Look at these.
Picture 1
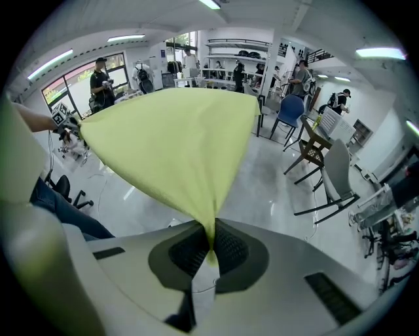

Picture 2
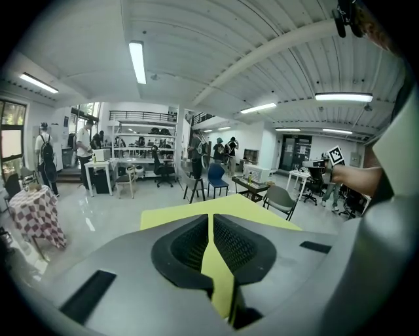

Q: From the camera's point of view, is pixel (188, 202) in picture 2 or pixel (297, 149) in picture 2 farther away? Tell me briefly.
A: Pixel (297, 149) in picture 2, by depth.
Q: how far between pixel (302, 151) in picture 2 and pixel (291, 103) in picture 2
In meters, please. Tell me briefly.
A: Looks like 4.79 metres.
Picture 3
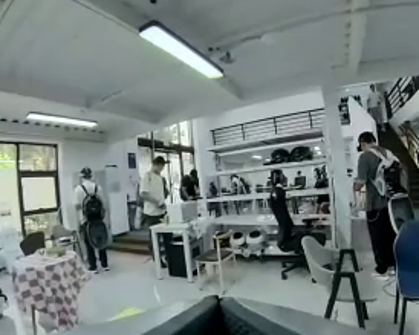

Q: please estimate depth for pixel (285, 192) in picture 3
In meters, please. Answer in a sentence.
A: It's roughly 3.72 metres from the lens.
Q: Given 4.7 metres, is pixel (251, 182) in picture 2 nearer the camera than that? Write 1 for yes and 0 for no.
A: 1
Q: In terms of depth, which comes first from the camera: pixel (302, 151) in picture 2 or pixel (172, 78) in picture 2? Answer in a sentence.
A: I'd say pixel (172, 78) in picture 2.
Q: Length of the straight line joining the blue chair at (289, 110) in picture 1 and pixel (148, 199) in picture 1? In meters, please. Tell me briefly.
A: Close to 3.14 metres.
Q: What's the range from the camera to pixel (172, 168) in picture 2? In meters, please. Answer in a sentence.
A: It's about 3.61 metres away.
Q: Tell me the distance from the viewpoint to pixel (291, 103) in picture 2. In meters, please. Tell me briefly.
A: Estimated at 2.92 metres.
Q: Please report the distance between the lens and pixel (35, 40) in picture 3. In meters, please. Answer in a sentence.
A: It's roughly 2.50 metres from the lens.
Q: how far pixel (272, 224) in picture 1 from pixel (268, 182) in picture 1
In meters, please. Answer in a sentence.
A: I'd say 0.61 metres.
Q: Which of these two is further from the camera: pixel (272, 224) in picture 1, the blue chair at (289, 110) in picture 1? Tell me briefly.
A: Probably the blue chair at (289, 110) in picture 1.
